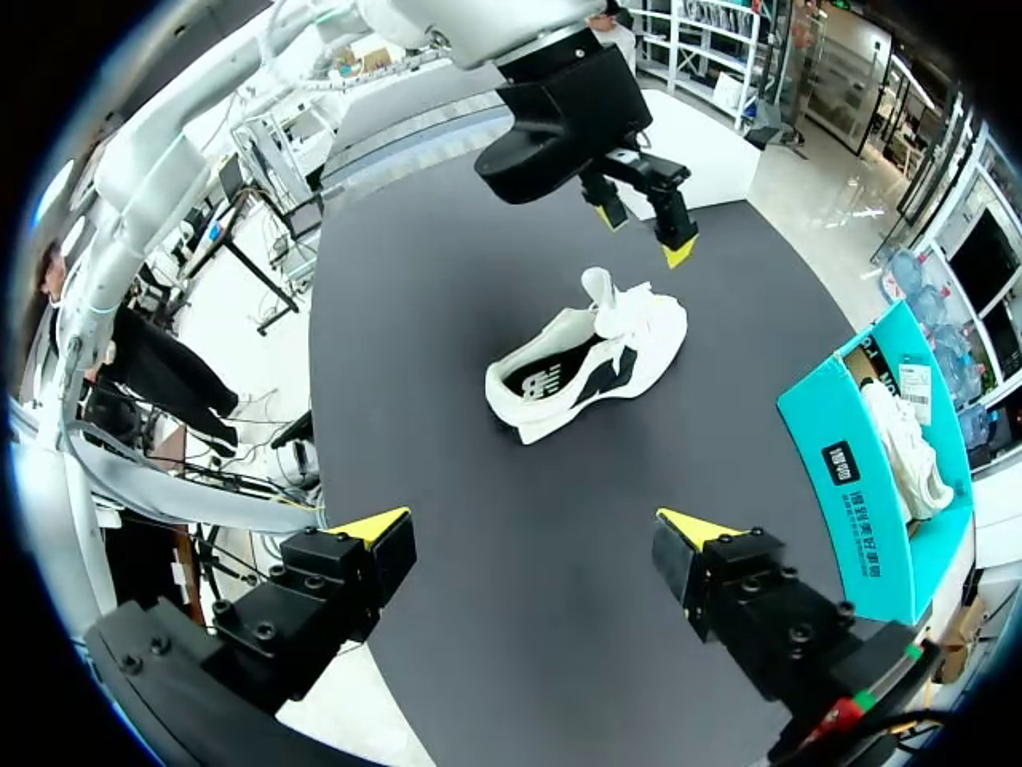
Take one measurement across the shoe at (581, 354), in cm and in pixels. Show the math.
Actual size: about 13.2 cm
Opposite edges: (551, 323), (624, 397)
Apparent size = sqrt((624 - 551)^2 + (397 - 323)^2) = 104 px
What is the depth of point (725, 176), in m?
0.484
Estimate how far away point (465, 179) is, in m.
0.669
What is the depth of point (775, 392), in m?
0.408
